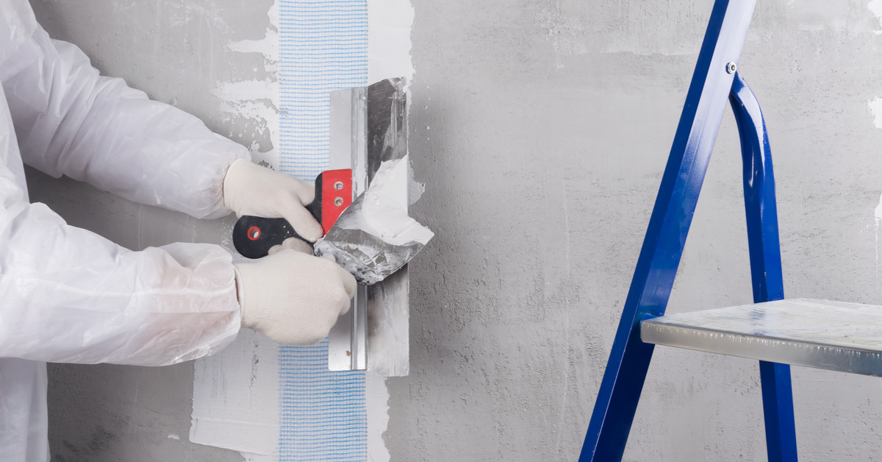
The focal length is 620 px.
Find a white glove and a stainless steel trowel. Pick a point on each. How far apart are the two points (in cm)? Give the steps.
White glove: pixel (294, 296), depth ≈ 54.0 cm
Stainless steel trowel: pixel (362, 227), depth ≈ 57.5 cm
Gap across the image ≈ 8.1 cm
Depth gap = 57.5 − 54.0 = 3.5 cm
Distance = √(gap across the image² + depth gap²) = √(8.1² + 3.5²) = 8.8 cm
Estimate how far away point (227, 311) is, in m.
0.524
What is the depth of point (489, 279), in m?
0.718
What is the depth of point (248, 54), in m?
0.709
